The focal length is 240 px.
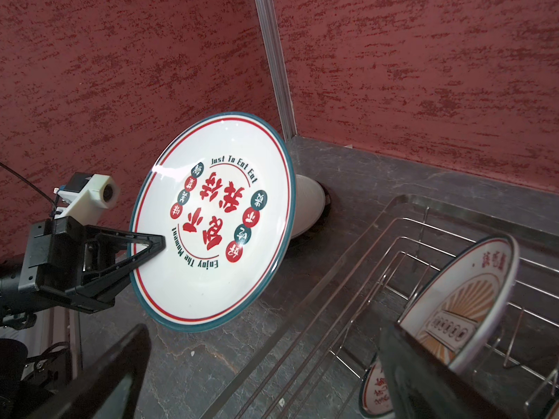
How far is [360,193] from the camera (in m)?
0.512

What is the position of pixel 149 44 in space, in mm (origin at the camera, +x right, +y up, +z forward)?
(-286, 337, 485)

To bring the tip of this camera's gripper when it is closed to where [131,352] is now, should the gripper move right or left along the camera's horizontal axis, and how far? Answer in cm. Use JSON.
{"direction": "left", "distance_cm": 4.4}

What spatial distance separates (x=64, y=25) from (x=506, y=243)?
2.243 ft

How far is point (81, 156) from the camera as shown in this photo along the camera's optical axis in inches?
18.51

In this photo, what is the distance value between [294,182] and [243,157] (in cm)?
7.4

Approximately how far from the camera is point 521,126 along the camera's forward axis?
1.348ft

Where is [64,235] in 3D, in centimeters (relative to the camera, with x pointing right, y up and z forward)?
(-19.9, -2.2, 20.3)

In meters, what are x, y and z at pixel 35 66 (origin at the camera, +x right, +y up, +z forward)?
(-0.439, 0.241, 0.382)

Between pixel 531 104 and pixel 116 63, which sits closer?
pixel 531 104

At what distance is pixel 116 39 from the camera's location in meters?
0.446

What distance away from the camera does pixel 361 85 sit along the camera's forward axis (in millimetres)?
565

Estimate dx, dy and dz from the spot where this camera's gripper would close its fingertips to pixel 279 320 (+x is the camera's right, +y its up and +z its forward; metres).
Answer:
(0.007, -0.105, 0.257)

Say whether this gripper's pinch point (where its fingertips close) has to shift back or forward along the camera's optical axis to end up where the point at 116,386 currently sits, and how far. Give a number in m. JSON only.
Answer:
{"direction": "back", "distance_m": 0.022}

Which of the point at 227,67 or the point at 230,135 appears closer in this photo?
the point at 230,135

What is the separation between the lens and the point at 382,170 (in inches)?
21.77

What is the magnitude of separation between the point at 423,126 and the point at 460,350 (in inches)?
19.39

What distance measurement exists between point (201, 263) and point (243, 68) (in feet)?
1.970

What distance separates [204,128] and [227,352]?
0.285 metres

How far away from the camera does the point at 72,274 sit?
0.204 meters

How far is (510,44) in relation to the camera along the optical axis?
36.6 centimetres

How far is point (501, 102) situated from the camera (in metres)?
0.411

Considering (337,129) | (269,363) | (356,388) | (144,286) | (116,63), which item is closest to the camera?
(144,286)

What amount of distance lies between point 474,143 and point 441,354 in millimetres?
435

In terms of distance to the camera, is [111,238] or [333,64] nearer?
[111,238]

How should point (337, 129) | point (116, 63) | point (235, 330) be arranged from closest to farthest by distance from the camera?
point (235, 330)
point (116, 63)
point (337, 129)

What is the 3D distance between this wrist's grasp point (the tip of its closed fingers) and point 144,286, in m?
0.182
